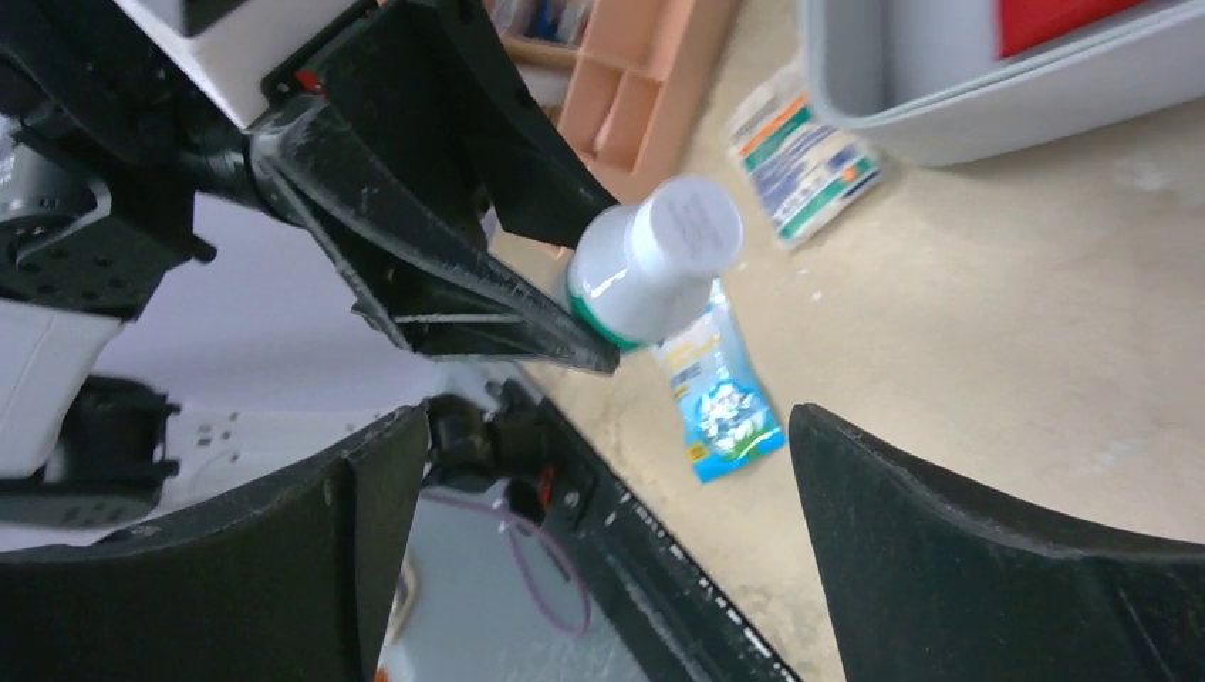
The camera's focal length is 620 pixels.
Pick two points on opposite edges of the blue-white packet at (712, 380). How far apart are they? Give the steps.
Real size ≈ 6.5 cm
Edge pixels: (676, 396), (749, 365)
Size in pixels = √((749 - 676)² + (396 - 365)²) = 79 px
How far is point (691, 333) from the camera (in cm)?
50.1
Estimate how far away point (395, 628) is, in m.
0.938
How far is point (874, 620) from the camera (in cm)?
10.2
